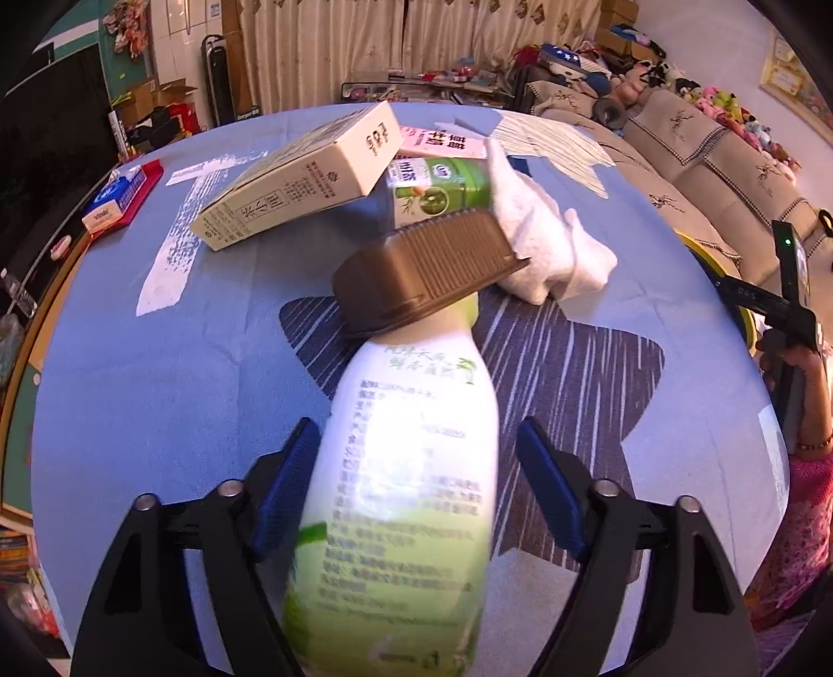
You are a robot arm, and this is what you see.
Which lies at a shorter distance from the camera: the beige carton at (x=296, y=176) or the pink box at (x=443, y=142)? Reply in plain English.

Between the beige carton at (x=296, y=176) and the pink box at (x=443, y=142), the lens is nearest to the beige carton.

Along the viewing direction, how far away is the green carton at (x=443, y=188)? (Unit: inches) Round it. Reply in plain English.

Seen from the camera, the green carton at (x=443, y=188) lies at a depth of 6 inches.

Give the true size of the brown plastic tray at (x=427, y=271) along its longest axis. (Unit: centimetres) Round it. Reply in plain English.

The estimated length of the brown plastic tray at (x=427, y=271) is 7 centimetres.

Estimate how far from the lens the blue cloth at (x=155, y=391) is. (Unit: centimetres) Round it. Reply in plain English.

The z-distance from the camera to the blue cloth at (x=155, y=391) is 13 centimetres.

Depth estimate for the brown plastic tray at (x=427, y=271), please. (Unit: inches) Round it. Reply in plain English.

Measured from the camera, the brown plastic tray at (x=427, y=271) is 4 inches away.

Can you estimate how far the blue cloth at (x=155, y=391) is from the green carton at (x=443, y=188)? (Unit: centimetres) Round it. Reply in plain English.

Straight-line distance, the green carton at (x=443, y=188) to the blue cloth at (x=155, y=391): 19 centimetres.

